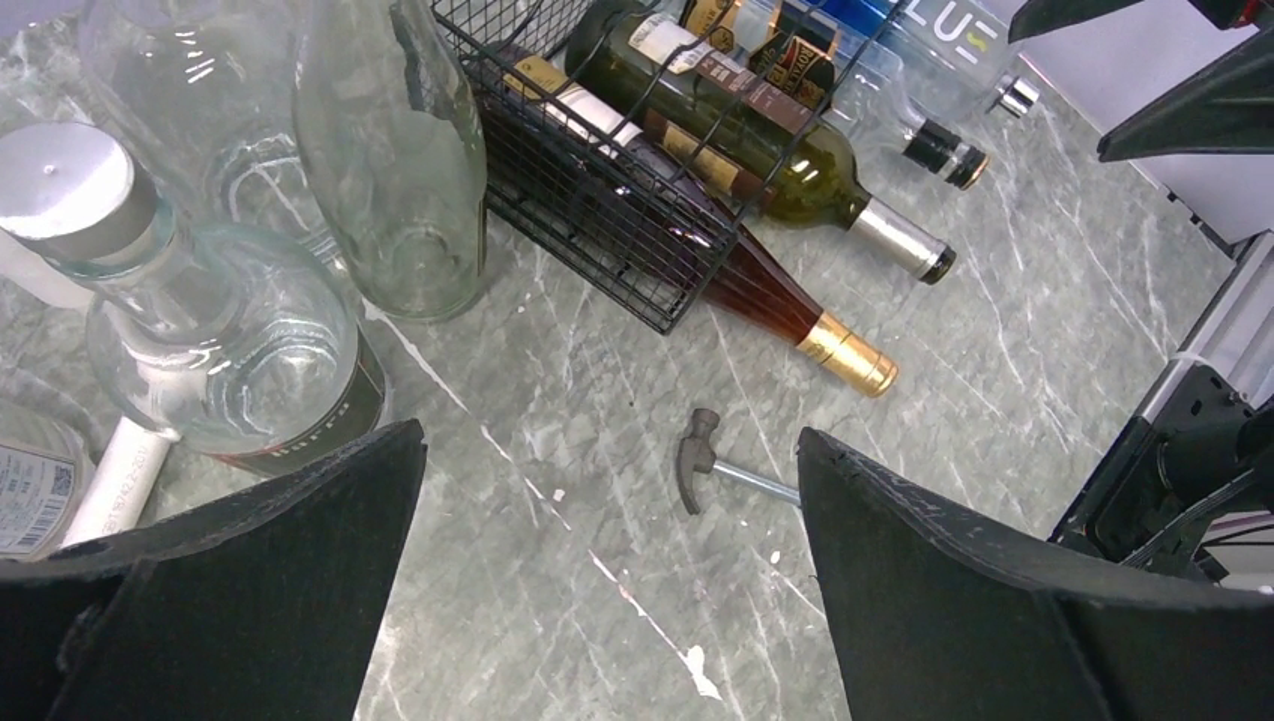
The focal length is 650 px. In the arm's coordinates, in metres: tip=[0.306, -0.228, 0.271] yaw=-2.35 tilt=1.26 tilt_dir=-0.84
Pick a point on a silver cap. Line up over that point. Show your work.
Silver cap: pixel (77, 191)
Spot straight below the gripper: (537, 546)
Error right in the image ~ -0.129 m
Error up in the image ~ 0.055 m
Image right, in the arm's axes = (cos(yaw), sin(yaw)) = (cos(-2.35), sin(-2.35)) = (-0.703, -0.711)
Image up, in the arm's axes = (-sin(yaw), cos(yaw)) = (0.711, -0.703)
Move = error right * image right + error up * image up = -0.129 * (-0.703, -0.711) + 0.055 * (0.711, -0.703) = (0.130, 0.053) m
Target = tip + move = (0.306, -0.228) + (0.130, 0.053) = (0.436, -0.175) m
Distance to move = sqrt(0.130**2 + 0.053**2) = 0.140 m
Lined up before moving (within 0.02 m)? 0.140 >= 0.02, so no
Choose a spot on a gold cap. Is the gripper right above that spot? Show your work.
Gold cap: pixel (834, 346)
Spot straight below the gripper: (537, 546)
Error right in the image ~ 0.173 m
Error up in the image ~ 0.121 m
Image right, in the arm's axes = (cos(yaw), sin(yaw)) = (cos(-2.35), sin(-2.35)) = (-0.703, -0.711)
Image up, in the arm's axes = (-sin(yaw), cos(yaw)) = (0.711, -0.703)
Move = error right * image right + error up * image up = 0.173 * (-0.703, -0.711) + 0.121 * (0.711, -0.703) = (-0.036, -0.208) m
Target = tip + move = (0.306, -0.228) + (-0.036, -0.208) = (0.270, -0.436) m
Distance to move = sqrt((-0.036)**2 + (-0.208)**2) = 0.211 m
Lined up (within 0.02 m)? 0.211 >= 0.02, so no
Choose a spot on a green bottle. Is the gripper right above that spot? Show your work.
Green bottle: pixel (625, 38)
Spot straight below the gripper: (537, 546)
Error right in the image ~ 0.030 m
Error up in the image ~ 0.308 m
Image right, in the arm's axes = (cos(yaw), sin(yaw)) = (cos(-2.35), sin(-2.35)) = (-0.703, -0.711)
Image up, in the arm's axes = (-sin(yaw), cos(yaw)) = (0.711, -0.703)
Move = error right * image right + error up * image up = 0.030 * (-0.703, -0.711) + 0.308 * (0.711, -0.703) = (0.198, -0.238) m
Target = tip + move = (0.306, -0.228) + (0.198, -0.238) = (0.504, -0.466) m
Distance to move = sqrt(0.198**2 + (-0.238)**2) = 0.310 m
Lined up (within 0.02 m)? 0.310 >= 0.02, so no
